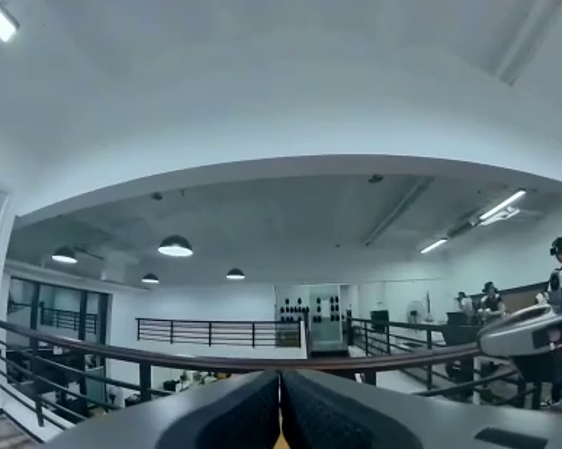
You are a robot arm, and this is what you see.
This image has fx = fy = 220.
The point at <99, 143> has a depth from the camera of 1.63 m.
The point at <318, 255> has a depth from the camera of 6.43 m.
The point at <423, 179> has a depth from the camera of 3.39 m.
The point at <237, 87> has a depth from the camera of 1.62 m.
The point at <209, 326> has a depth from the camera of 6.24 m.
The point at <227, 297> has a depth from the camera of 6.61 m.
The camera's distance to the point at <269, 148> comes out to 1.35 m.
The estimated distance from the point at <423, 179> to the point at <99, 143> is 4.38 m.
